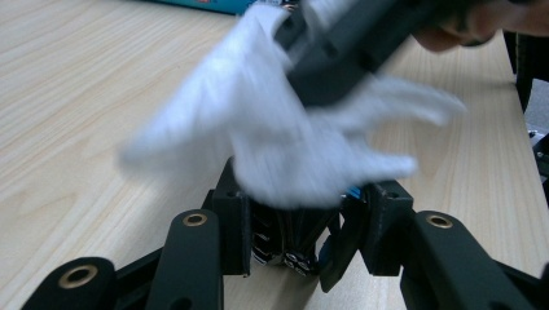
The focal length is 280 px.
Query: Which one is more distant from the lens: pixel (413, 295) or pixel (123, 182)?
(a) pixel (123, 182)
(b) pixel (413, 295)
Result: a
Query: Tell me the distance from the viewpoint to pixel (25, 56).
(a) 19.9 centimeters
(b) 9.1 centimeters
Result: a
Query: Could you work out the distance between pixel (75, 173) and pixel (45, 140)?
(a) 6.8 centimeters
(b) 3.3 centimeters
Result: b
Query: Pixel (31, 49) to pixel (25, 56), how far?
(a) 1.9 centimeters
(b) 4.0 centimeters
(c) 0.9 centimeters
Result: c
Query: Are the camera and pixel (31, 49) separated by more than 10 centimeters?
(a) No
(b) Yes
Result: b
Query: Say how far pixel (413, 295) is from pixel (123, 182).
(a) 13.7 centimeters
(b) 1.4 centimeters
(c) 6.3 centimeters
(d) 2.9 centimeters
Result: a
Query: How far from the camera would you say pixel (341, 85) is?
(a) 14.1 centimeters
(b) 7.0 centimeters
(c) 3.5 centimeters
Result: b
